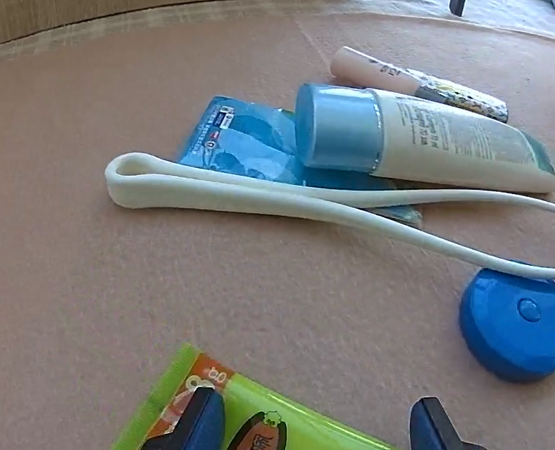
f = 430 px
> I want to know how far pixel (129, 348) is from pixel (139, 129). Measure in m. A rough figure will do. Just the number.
0.12
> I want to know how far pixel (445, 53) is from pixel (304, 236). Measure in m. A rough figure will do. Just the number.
0.23
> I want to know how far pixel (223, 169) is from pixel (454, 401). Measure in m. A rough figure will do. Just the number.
0.13
